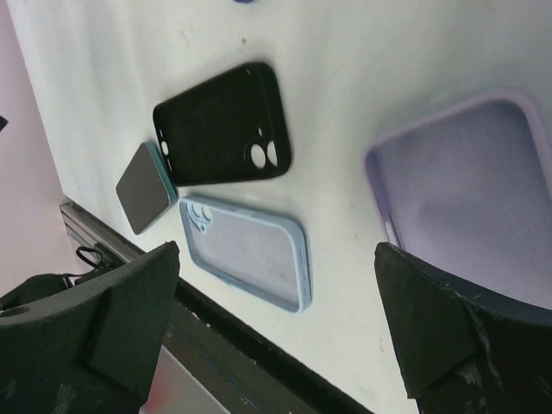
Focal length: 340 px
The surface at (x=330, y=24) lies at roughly 17.2 centimetres from the camera.
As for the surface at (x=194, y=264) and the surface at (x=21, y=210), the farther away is the surface at (x=21, y=210).
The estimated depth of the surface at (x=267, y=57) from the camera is 20.8 centimetres.
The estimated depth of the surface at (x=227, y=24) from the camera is 22.3 centimetres.
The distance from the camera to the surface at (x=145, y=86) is 32.4 centimetres.
